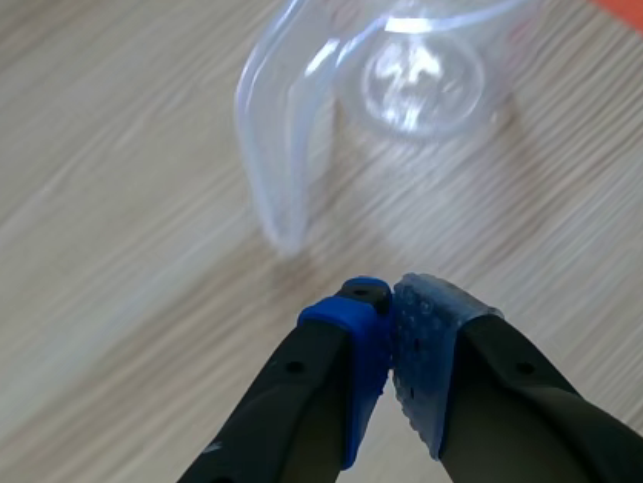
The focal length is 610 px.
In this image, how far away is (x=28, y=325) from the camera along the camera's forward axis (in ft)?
0.818

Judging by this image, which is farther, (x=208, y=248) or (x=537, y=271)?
(x=208, y=248)

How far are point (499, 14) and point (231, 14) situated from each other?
4.94 inches

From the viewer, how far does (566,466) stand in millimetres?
70

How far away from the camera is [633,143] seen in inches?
9.33

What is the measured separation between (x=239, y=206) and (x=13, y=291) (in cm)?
10.2

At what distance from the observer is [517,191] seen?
0.237 meters

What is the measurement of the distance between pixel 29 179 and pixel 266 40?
0.125 metres

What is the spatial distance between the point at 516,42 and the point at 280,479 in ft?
0.803

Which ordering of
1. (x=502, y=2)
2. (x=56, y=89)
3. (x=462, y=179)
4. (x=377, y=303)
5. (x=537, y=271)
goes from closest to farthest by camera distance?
(x=377, y=303) < (x=537, y=271) < (x=462, y=179) < (x=502, y=2) < (x=56, y=89)

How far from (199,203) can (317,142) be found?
5.7 centimetres

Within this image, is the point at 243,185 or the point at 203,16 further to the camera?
the point at 203,16

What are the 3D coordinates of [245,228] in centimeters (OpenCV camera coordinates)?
(-3.1, -0.5, 25.1)

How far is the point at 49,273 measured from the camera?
25.7cm

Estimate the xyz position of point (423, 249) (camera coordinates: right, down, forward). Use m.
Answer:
(0.040, 0.003, 0.234)

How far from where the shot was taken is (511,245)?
0.229 m

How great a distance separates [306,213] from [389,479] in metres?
0.108

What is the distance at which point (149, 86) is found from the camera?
0.289 meters

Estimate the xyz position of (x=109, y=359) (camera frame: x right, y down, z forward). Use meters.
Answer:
(-0.083, 0.046, 0.237)

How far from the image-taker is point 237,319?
0.235m

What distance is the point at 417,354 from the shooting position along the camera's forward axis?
11.1cm

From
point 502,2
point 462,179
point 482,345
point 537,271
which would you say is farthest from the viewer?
point 502,2

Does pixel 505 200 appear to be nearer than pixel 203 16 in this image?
Yes
